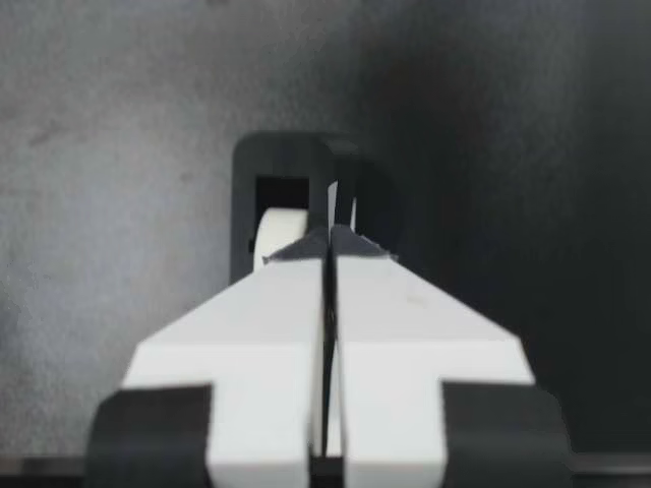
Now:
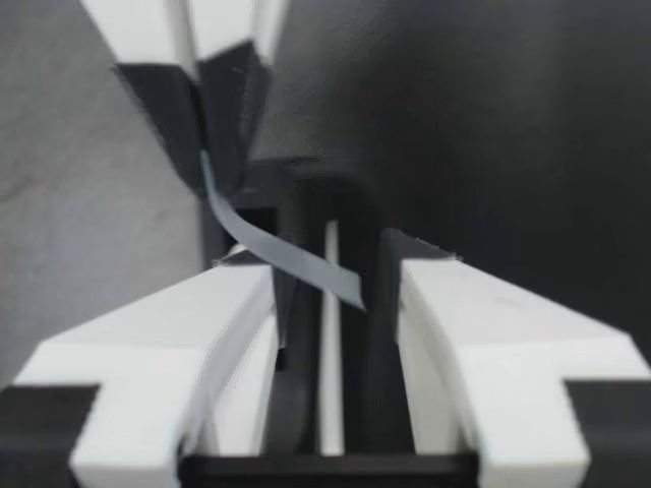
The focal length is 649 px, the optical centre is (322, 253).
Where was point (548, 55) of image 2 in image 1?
[578, 65]
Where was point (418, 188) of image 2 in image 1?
[439, 177]
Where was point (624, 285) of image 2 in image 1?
[622, 290]
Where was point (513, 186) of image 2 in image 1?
[529, 186]
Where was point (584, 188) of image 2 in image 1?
[596, 195]
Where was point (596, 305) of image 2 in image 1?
[595, 306]
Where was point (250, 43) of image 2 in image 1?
moved
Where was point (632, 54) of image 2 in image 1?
out of view
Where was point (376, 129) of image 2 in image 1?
[405, 116]
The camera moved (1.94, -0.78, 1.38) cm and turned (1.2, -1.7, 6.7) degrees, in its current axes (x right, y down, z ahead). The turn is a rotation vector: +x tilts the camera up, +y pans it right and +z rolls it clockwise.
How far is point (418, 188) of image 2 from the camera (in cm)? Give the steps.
Match in image 1: (439, 177)
Lens distortion: small
Without the rotation = (439, 177) rotated by (-1.2, 1.7, -6.7) degrees = (450, 176)
Shift in x = 450 - 418 = 32 px
Pixels from centre = 450 - 322 = 128 px
Depth = (focal length * move right - pixels from centre * move ahead) / shift = (649 * 1.94 - 128 * 1.38) / 32 = (1259.06 - 176.64) / 32 = 1082.42 / 32 = 33.8 cm
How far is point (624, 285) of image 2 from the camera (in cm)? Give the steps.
Match in image 1: (622, 290)
Lens distortion: small
Without the rotation = (622, 290) rotated by (-1.2, 1.7, -6.7) degrees = (649, 267)
Shift in x = 649 - 624 = 25 px
Pixels from centre = 649 - 322 = 327 px
Depth = (focal length * move right - pixels from centre * move ahead) / shift = (649 * 1.94 - 327 * 1.38) / 25 = (1259.06 - 451.26) / 25 = 807.8 / 25 = 32.3 cm
